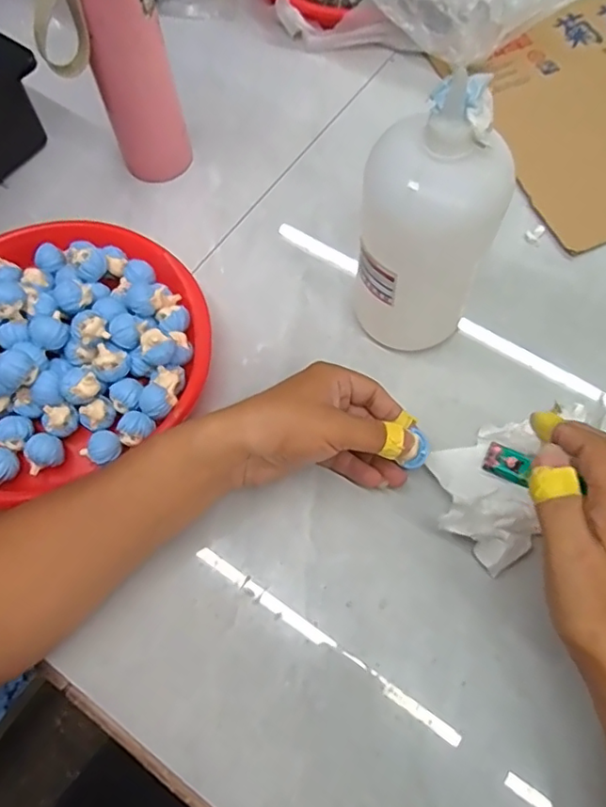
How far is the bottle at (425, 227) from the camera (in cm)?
39.6
